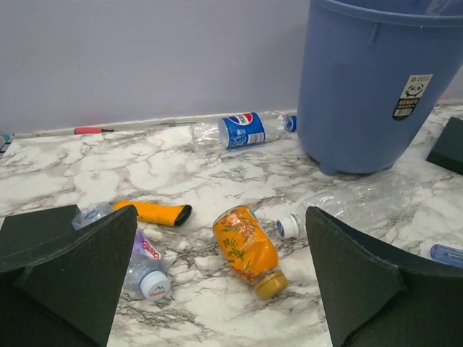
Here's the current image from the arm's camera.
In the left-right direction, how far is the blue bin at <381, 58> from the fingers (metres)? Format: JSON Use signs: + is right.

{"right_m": 0.186}

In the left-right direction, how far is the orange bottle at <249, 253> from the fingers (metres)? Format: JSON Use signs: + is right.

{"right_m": 0.027}

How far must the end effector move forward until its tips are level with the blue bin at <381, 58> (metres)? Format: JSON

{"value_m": 0.248}

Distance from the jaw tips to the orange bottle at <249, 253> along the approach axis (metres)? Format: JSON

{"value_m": 0.072}

